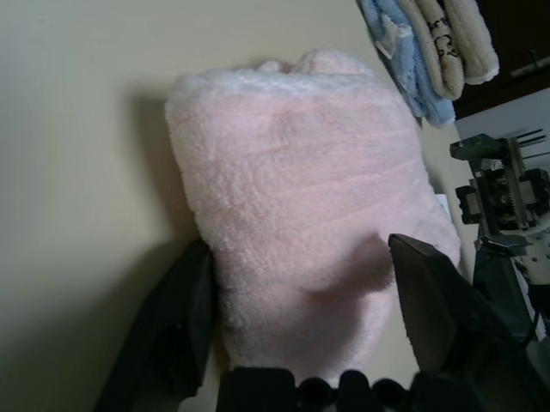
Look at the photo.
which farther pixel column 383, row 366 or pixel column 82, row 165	Pixel column 383, row 366.
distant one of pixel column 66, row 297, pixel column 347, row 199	Pixel column 347, row 199.
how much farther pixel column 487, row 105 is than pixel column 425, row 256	1894 millimetres.
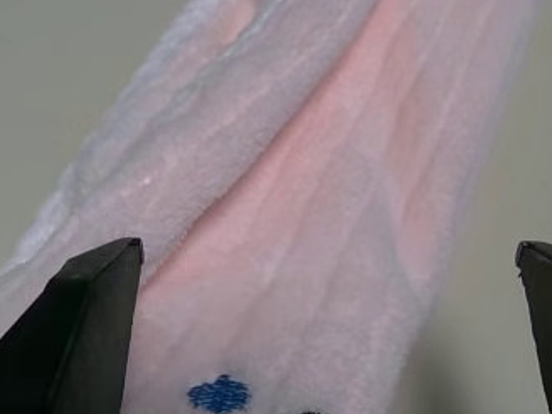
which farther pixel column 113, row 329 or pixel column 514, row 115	Pixel column 514, row 115.
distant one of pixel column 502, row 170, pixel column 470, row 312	Pixel column 502, row 170.
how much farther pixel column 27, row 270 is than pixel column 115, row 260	58 millimetres.
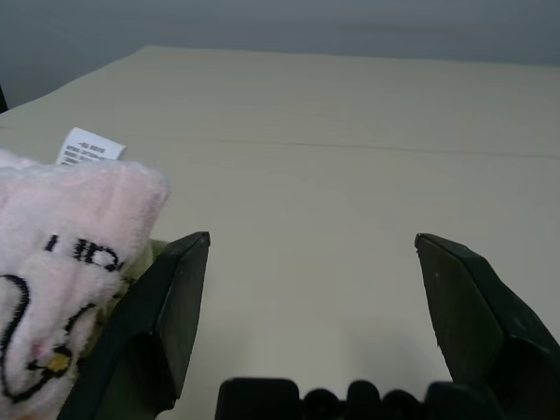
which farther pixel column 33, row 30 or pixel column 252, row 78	Pixel column 33, row 30.
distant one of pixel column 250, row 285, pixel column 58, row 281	Pixel column 250, row 285.
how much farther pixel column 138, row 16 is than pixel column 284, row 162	523 millimetres.
